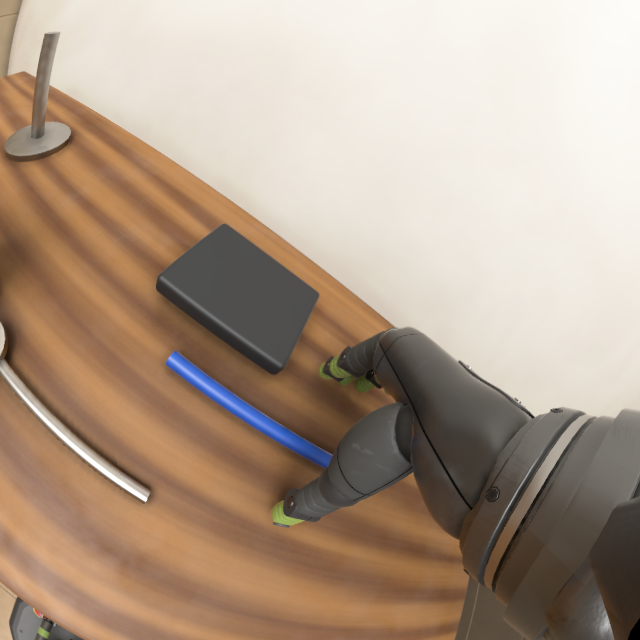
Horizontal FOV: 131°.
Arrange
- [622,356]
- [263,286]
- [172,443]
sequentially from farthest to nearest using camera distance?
1. [622,356]
2. [263,286]
3. [172,443]

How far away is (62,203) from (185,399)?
212 millimetres

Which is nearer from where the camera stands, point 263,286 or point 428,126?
point 263,286

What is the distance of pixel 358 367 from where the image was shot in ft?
0.545

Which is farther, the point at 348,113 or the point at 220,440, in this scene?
the point at 348,113

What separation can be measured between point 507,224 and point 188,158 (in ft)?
1.819

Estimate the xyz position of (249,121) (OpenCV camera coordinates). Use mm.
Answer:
(-110, -311, 353)

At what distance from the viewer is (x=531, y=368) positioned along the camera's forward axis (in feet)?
1.637

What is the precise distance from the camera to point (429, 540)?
7.87 inches

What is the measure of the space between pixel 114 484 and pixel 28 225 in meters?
0.214

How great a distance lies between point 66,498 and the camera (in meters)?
0.085

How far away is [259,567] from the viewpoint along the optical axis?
0.125 m

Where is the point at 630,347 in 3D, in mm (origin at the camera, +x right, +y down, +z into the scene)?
(722, 64, 359)

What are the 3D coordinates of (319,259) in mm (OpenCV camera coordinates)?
(-1, -108, 493)

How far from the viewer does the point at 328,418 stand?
21.8 centimetres

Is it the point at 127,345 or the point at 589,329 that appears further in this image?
the point at 589,329

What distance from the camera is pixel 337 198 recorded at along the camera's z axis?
0.408 m

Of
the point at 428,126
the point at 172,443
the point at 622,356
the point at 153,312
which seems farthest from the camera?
the point at 622,356

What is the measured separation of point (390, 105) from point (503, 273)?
0.317 m

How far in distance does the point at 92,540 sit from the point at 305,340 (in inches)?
8.83

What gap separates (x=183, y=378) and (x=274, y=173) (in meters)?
0.366

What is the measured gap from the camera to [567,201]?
27.8cm

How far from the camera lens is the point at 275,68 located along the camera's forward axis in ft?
0.940
